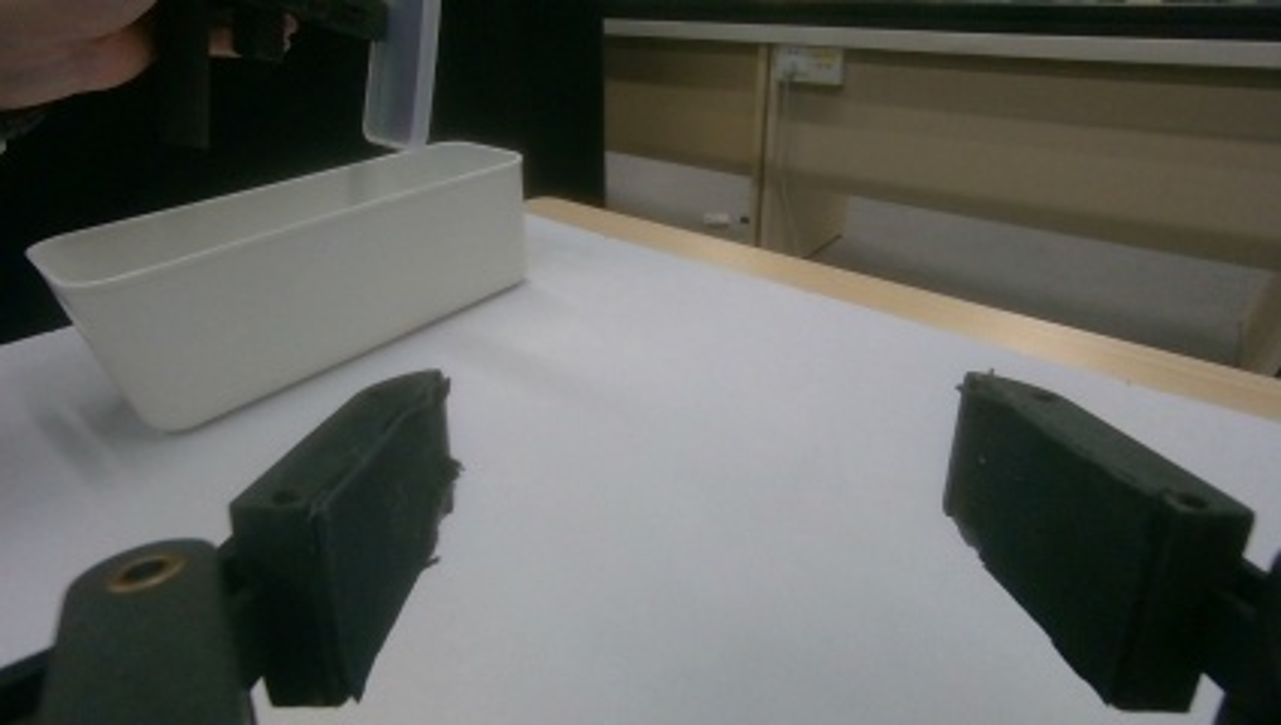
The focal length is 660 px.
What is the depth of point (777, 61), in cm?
166.1
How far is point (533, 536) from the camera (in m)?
0.285
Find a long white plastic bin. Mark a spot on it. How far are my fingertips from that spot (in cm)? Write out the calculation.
Where the fingertips would meet: at (691, 400), depth ≈ 11.2 cm
Long white plastic bin: at (228, 294), depth ≈ 34.0 cm
Forward = object depth - fingertip depth = 34.0 - 11.2 = 22.8 cm
Right of the fingertips ≈ -22.3 cm
Down from the fingertips ≈ -4.2 cm
Distance = √(forward² + right² + down²) = √(22.8² + (-22.3)² + (-4.2)²) = 32.2 cm
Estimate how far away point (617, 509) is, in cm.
29.7
